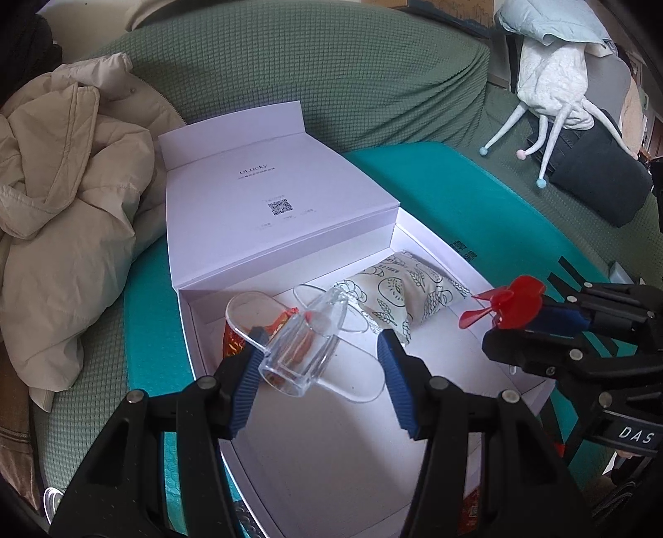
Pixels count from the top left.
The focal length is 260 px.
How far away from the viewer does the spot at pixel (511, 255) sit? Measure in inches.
About 10.7 in from the camera.
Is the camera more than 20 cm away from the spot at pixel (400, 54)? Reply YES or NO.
YES
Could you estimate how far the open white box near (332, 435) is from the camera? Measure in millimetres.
Looks like 153 mm.
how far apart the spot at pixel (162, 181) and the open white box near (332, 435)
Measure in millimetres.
Estimated: 349 mm.
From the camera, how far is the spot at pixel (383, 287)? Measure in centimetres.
Looks like 18.5 cm.
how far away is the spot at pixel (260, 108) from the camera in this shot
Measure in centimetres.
Maybe 31.3 cm.
